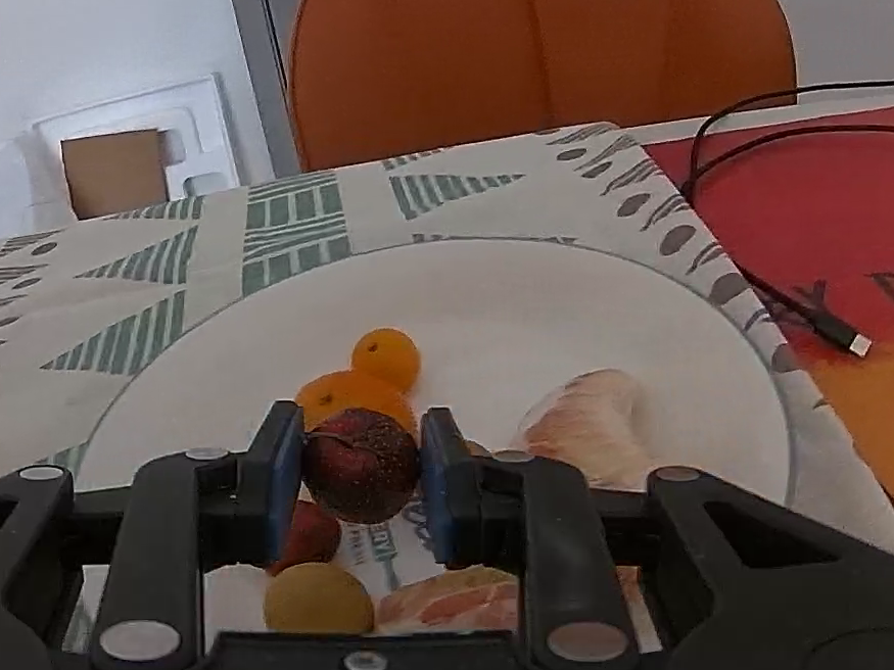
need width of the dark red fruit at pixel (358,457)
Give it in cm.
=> 2.0 centimetres.
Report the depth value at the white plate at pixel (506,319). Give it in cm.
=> 27.0 centimetres.
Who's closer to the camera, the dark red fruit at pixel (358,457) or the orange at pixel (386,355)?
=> The dark red fruit.
